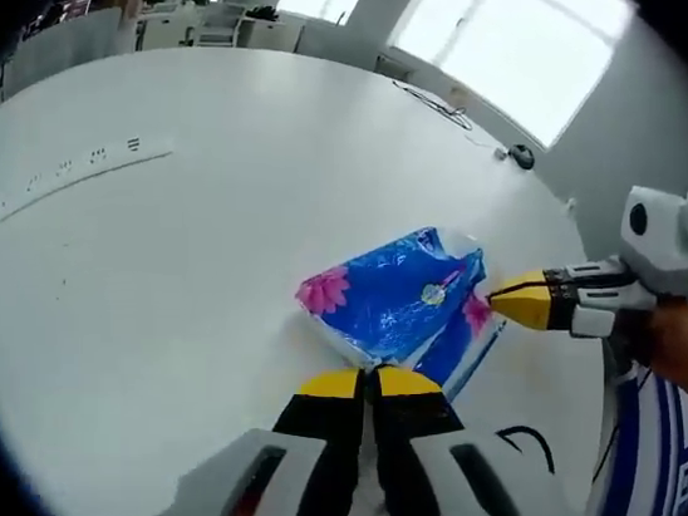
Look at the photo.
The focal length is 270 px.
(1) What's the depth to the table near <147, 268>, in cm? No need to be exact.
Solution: 13
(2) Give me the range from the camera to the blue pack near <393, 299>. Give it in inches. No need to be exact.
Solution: 6
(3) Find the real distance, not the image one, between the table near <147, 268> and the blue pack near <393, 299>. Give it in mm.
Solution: 154
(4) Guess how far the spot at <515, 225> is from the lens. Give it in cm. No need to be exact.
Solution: 41
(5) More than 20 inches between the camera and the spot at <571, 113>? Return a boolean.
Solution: True
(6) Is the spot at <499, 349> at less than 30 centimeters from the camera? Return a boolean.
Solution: True
